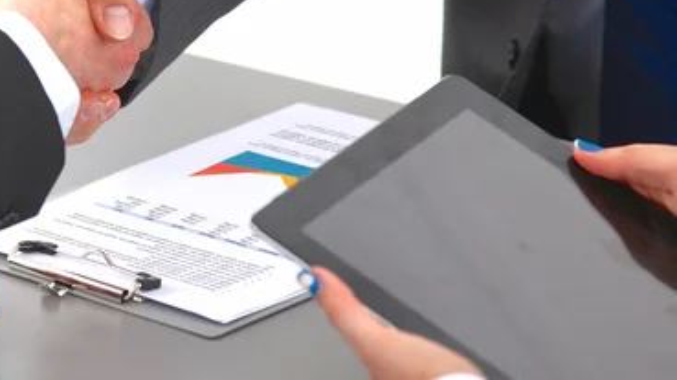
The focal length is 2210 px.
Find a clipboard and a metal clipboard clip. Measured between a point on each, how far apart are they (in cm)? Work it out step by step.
Clipboard: at (110, 285), depth: about 145.6 cm
Metal clipboard clip: at (79, 272), depth: about 147.3 cm
Difference across the image: about 2.2 cm
Depth difference = 147.3 - 145.6 = 1.7 cm
Total distance = sqrt(difference across the image^2 + depth difference^2) = sqrt(2.2^2 + 1.7^2) = 2.8 cm
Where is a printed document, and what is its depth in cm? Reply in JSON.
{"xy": [199, 212], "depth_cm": 156.7}
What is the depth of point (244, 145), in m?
1.684
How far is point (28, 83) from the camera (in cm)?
140.8
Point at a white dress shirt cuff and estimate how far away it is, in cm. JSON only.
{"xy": [41, 65], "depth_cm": 145.6}
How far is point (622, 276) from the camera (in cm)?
134.4
